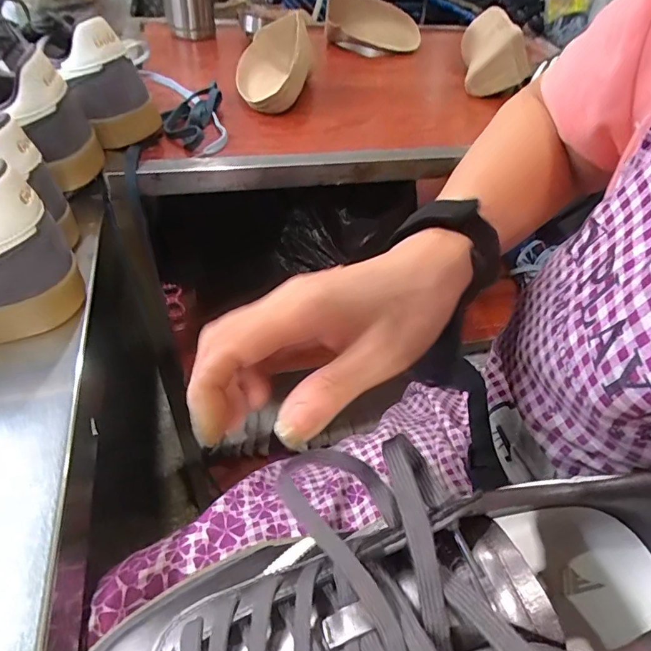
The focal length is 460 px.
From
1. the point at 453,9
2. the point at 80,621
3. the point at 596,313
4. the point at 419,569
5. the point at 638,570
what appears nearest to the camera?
the point at 419,569

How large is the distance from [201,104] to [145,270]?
8.08 inches

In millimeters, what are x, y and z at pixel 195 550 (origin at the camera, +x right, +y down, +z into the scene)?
(-79, 135, 278)

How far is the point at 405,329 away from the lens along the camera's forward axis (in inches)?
7.67

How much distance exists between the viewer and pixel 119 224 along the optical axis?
459 millimetres

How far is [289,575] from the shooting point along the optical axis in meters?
0.187

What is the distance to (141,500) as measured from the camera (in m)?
1.027

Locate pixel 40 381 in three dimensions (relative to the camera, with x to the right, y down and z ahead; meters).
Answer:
(-0.211, 0.041, 0.342)

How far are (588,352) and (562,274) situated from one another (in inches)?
2.37

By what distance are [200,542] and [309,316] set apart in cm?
17.8

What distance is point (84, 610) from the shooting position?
25.7 centimetres

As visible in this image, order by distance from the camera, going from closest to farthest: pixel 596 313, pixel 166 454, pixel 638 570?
pixel 596 313
pixel 638 570
pixel 166 454

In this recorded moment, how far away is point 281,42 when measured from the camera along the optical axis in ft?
2.087

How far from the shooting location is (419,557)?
16.6 centimetres

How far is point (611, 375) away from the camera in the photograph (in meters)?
0.168

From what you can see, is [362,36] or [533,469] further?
[362,36]

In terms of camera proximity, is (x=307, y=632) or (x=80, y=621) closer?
(x=307, y=632)

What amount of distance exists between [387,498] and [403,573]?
28 millimetres

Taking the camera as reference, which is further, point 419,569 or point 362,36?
point 362,36

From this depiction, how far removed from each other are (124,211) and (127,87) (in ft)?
0.383

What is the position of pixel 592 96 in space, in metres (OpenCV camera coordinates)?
(0.148, -0.127, 0.251)

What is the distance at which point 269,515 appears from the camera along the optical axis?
304 mm

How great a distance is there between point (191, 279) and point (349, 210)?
304 mm
